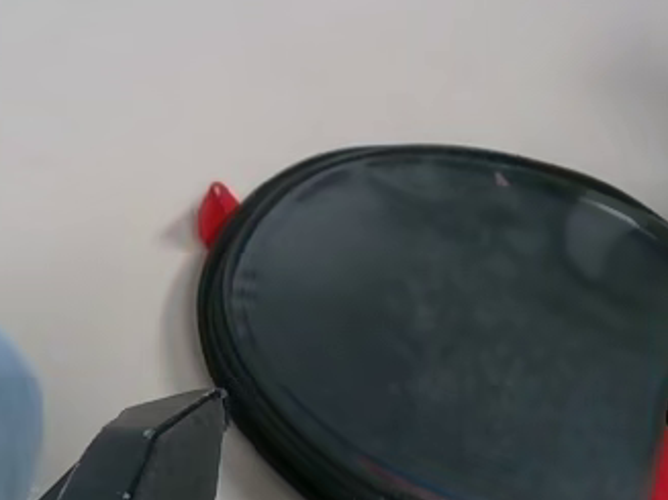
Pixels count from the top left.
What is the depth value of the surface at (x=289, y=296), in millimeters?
228 mm
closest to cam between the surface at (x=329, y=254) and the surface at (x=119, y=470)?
the surface at (x=119, y=470)
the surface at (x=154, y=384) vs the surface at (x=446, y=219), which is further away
the surface at (x=446, y=219)
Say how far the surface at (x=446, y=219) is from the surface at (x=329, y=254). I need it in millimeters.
46 mm
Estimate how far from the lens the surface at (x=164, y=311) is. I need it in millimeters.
236 mm
